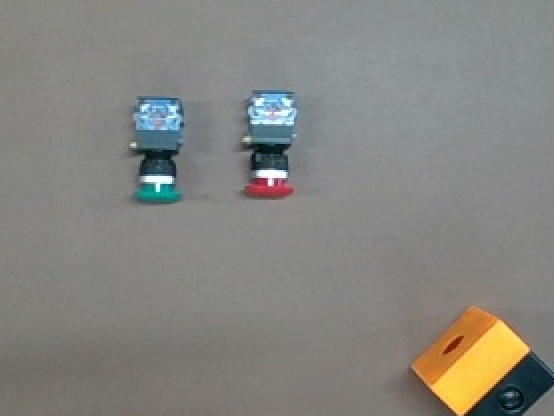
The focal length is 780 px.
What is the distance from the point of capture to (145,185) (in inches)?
23.94

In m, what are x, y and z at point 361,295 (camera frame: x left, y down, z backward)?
(-0.068, 0.073, -0.640)

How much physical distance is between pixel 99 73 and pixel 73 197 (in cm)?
10.1

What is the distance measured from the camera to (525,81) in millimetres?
640

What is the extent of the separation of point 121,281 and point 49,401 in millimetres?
122

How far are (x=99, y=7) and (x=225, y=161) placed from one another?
0.512 ft

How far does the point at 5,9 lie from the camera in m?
0.626

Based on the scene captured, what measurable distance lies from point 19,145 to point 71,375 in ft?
0.640

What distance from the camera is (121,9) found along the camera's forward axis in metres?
0.629

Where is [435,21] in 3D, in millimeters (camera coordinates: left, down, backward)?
(-122, -144, -637)

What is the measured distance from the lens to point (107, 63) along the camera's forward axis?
0.629 metres

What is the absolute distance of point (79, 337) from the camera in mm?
634

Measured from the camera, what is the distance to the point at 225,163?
0.635 metres

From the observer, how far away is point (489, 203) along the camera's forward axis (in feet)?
2.104

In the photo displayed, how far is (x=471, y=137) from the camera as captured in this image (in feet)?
2.099

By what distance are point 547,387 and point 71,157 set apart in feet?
1.345

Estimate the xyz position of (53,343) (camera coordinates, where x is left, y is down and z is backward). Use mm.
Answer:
(189, 113, -633)

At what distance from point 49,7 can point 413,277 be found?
363mm
